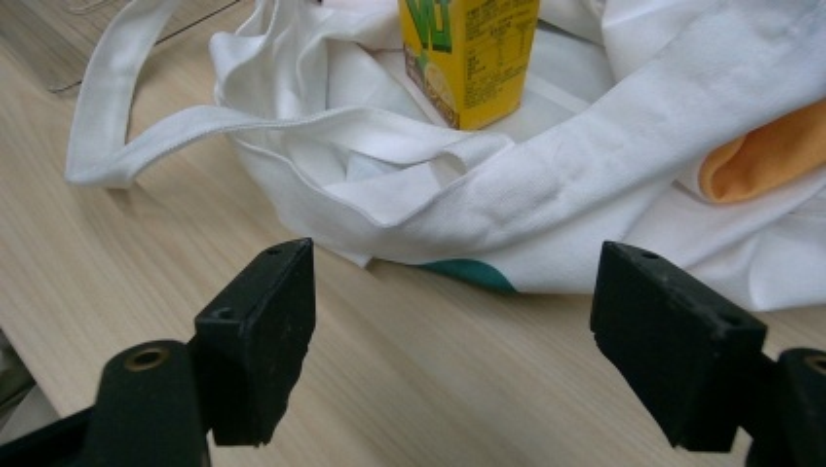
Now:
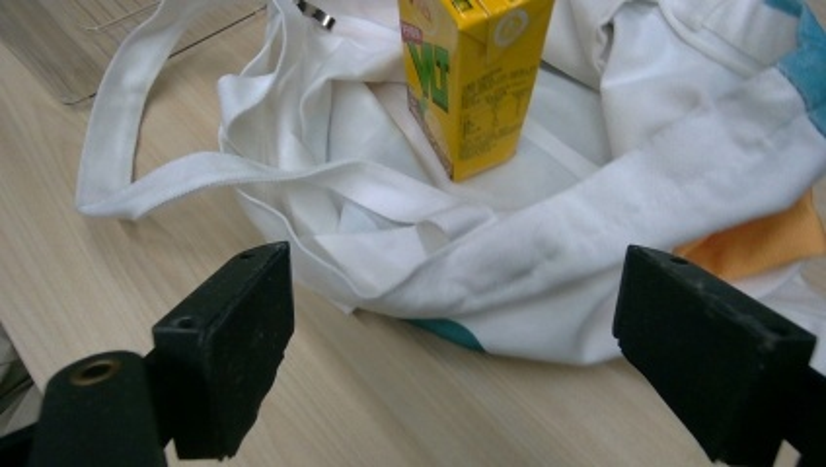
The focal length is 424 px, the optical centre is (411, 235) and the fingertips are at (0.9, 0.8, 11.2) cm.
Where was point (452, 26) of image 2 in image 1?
out of view
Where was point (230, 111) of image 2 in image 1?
[225, 66]
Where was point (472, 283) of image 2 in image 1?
[495, 211]
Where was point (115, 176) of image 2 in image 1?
[107, 151]
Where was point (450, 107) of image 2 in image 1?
[454, 45]
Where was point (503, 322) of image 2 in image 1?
[530, 254]
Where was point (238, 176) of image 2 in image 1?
[237, 123]
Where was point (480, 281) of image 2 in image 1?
[503, 208]
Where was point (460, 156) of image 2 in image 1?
[466, 103]
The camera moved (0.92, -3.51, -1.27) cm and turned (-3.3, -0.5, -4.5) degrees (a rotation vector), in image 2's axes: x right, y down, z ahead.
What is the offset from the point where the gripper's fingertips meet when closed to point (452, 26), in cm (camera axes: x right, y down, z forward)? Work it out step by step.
In image 1: out of view, so can't triangulate
Depth ≈ 15.4 cm
Right of the camera = (x - centre x) · depth / focal length = (452 - 411) · 15.4 / 424 = 1.5 cm
Down from the camera = (y - centre y) · depth / focal length = (26 - 235) · 15.4 / 424 = -7.6 cm
Offset = (right, down, depth) - fingertips = (1.5, -7.6, 15.4) - (0.9, 0.8, 11.2) = (0.6, -8.4, 4.2) cm
Would closing now pinch that exact spot? no
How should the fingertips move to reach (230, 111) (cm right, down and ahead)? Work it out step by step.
In image 1: (225, 66)
Lens distortion: small
Without the rotation = (225, 66) rotated by (3.3, 0.5, 4.5) degrees = (240, 23)
Disparity in y = 23 - 111 = -88 px
Pixels from centre = 23 - 235 = -212 px
Depth = (focal length · move down - pixels from centre · move ahead) / disparity = (424 · (-3.51) - (-212) · (-1.27)) / (-88) = (-1488.24 - 269.24) / (-88) = -1757.48 / (-88) = 20.0 cm
Right of the camera = (x - centre x) · depth / focal length = (230 - 411) · 20.0 / 424 = -8.5 cm
Down from the camera = (y - centre y) · depth / focal length = (111 - 235) · 20.0 / 424 = -5.8 cm
Offset = (right, down, depth) - fingertips = (-8.5, -5.8, 20.0) - (0.9, 0.8, 11.2) = (-9.4, -6.6, 8.8) cm
Would closing now pinch that exact spot? no
